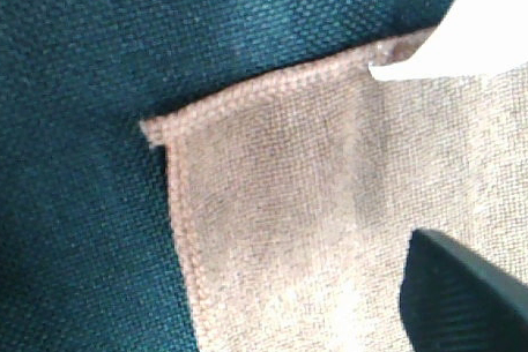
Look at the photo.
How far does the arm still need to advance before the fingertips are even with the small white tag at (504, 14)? around 17 mm
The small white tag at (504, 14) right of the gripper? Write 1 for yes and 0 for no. 1
